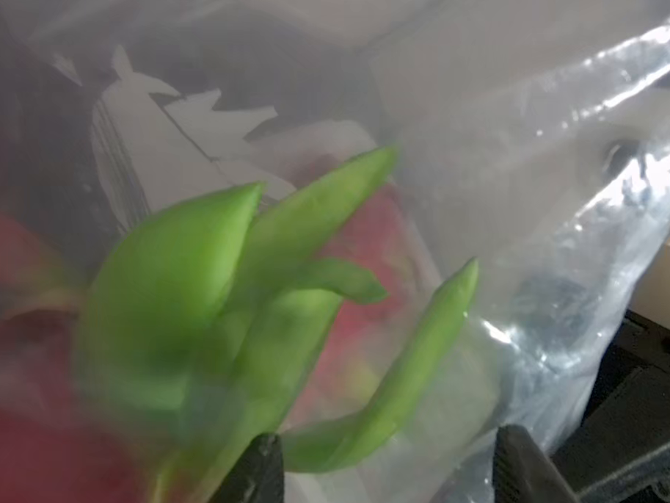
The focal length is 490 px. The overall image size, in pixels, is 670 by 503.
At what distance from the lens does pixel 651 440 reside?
0.111m

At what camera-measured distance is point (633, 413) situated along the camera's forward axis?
116 mm

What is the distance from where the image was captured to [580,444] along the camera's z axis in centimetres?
11.4

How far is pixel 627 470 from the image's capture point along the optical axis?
0.109 m

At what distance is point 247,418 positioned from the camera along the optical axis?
0.101 metres
